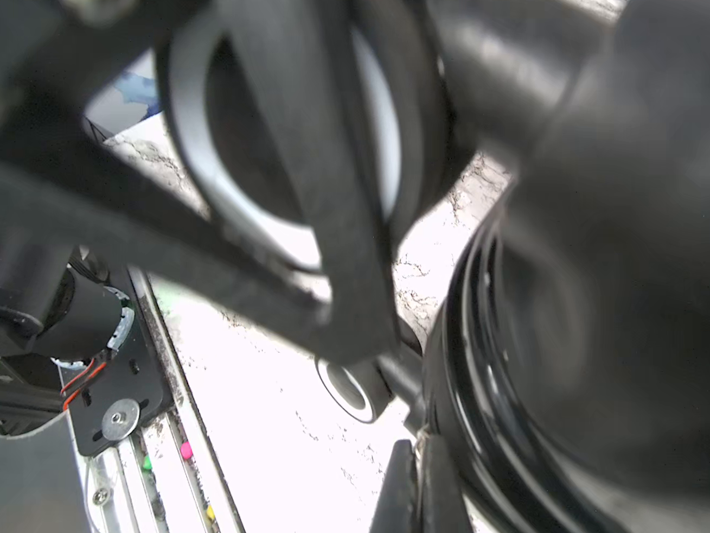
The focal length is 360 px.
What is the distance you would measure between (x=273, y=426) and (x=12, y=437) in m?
0.219

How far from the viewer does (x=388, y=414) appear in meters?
0.298

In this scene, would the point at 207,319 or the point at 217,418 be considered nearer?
the point at 217,418

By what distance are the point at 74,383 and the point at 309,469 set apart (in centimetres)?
21.9

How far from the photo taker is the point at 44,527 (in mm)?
317

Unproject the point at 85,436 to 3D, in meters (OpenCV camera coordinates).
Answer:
(-0.213, 0.127, 0.333)

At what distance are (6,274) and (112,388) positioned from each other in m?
0.129

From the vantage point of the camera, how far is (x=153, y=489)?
12.50 inches

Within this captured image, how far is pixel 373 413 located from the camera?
0.950 ft

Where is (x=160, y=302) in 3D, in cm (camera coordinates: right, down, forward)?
(-18.6, 3.2, 39.0)

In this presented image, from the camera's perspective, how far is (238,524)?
0.951 ft

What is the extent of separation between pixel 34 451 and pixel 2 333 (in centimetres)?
13.2

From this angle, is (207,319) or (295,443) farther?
(207,319)

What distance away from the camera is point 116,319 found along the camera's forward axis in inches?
14.22

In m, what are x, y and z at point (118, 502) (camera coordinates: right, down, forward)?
(-0.177, 0.168, 0.314)

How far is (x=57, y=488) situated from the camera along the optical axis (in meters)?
0.328

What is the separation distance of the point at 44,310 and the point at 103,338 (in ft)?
0.258

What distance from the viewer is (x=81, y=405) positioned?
345 mm

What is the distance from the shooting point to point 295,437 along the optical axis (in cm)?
30.7
